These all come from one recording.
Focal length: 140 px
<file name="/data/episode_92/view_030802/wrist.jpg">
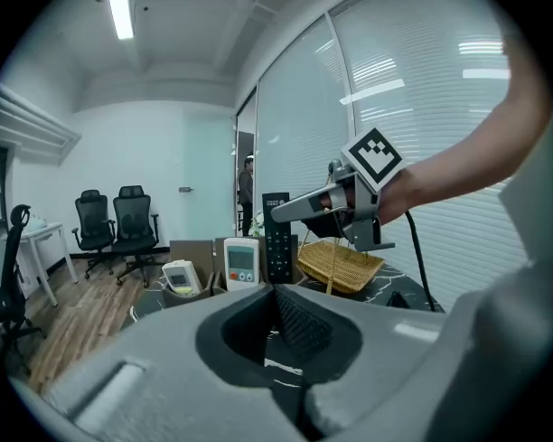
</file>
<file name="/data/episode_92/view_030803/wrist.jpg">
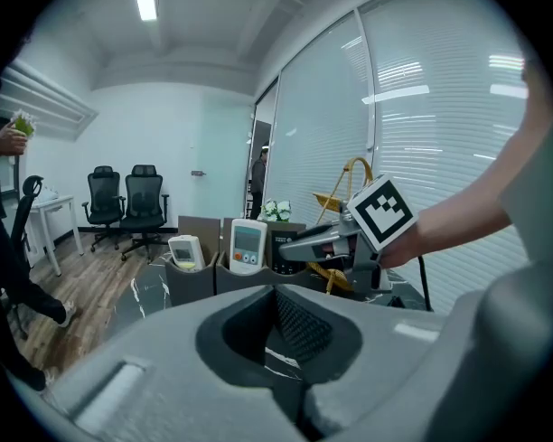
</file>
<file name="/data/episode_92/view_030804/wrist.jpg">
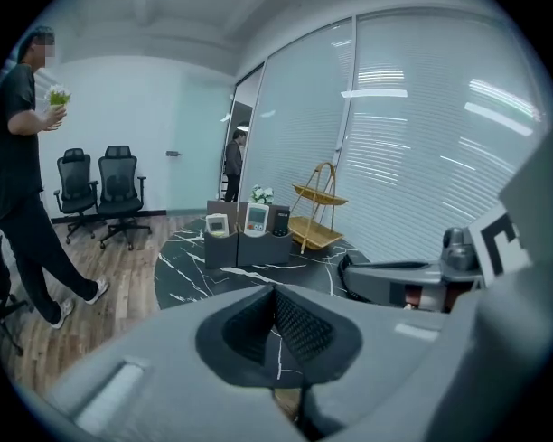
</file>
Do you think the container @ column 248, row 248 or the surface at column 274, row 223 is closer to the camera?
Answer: The container @ column 248, row 248.
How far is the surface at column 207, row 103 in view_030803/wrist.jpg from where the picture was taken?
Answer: 161.2 centimeters.
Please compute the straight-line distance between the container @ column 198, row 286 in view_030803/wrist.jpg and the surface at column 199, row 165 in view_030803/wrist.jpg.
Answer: 218.5 centimeters.
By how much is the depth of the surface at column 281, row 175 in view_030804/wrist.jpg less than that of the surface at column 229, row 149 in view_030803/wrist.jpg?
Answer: 92.9 centimeters.
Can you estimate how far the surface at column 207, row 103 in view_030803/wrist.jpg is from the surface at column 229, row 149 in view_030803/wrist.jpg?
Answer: 86.9 centimeters.
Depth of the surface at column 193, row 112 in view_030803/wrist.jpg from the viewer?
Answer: 156.9 centimeters.
